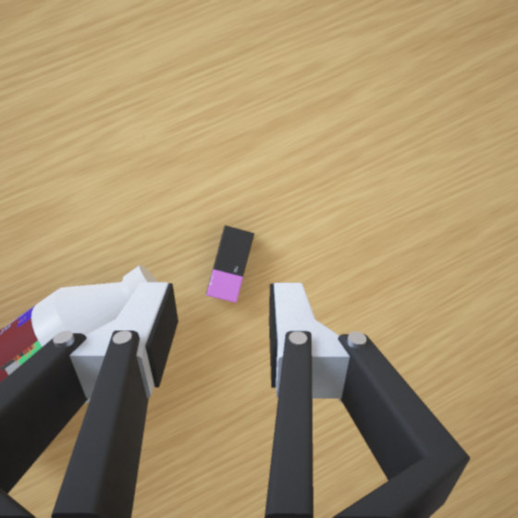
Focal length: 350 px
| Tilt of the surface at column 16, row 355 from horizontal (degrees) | 22 deg |
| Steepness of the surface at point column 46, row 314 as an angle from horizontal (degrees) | 42 deg |
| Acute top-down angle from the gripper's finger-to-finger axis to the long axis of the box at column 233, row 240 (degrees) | 75 deg |
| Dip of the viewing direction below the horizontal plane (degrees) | 81 deg |
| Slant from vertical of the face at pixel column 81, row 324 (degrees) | 58 deg |
